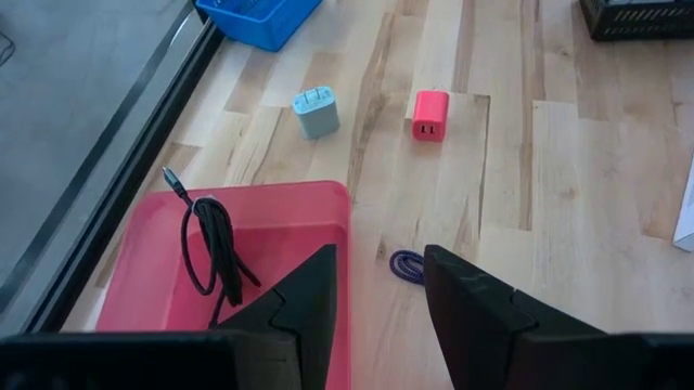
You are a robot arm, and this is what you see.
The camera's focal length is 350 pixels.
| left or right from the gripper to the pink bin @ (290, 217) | left |
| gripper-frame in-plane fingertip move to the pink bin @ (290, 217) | left by 67 millimeters, then down by 75 millimeters |
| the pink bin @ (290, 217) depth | 332 millimeters |
